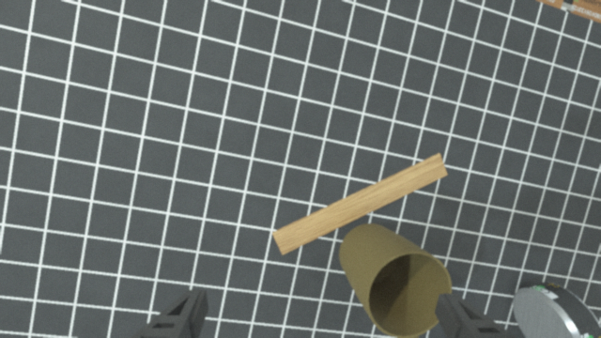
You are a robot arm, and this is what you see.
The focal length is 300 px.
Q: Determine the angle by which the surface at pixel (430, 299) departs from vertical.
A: 1°.
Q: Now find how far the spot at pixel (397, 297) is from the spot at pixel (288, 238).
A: 0.129 m.
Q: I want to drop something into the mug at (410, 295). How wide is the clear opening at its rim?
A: 0.074 m.
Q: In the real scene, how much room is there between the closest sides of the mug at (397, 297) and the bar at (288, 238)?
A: 0.009 m.
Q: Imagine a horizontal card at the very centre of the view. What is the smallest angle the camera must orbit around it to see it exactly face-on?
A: 11°.
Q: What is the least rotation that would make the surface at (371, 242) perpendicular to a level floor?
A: 2°.
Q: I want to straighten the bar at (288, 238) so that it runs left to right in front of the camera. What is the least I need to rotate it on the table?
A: 24°.
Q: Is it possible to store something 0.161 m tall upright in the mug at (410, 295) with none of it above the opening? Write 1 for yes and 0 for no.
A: 0
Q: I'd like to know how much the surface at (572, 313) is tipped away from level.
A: 50°.
